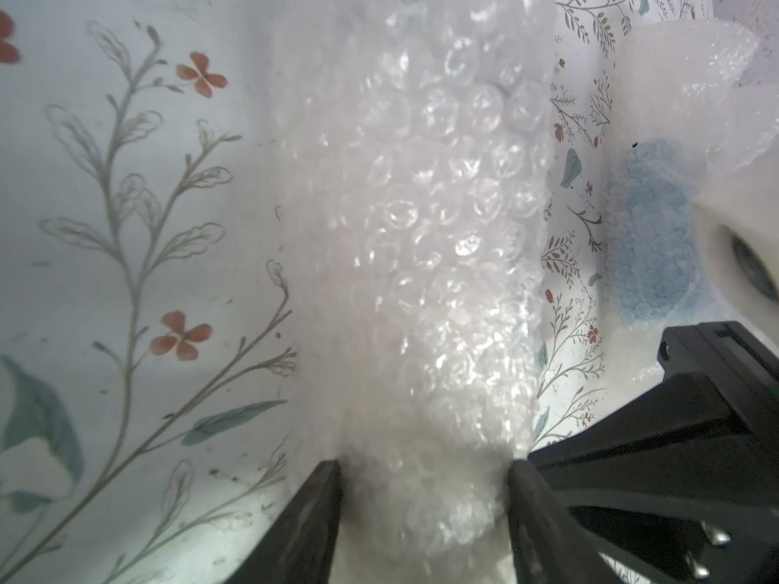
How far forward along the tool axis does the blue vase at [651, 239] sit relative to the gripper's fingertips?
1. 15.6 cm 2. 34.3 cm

1

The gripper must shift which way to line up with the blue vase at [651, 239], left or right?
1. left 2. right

2

